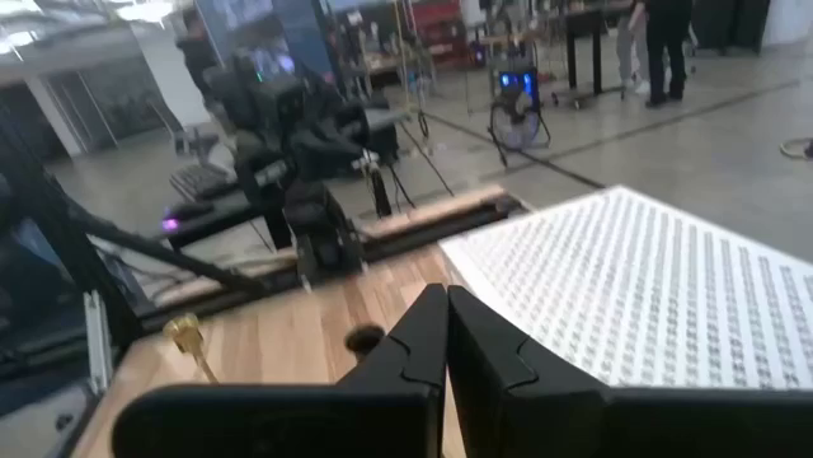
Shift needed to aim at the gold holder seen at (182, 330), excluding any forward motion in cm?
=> 23.5 cm left, 18.1 cm down
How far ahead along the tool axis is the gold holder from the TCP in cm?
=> 25.1 cm
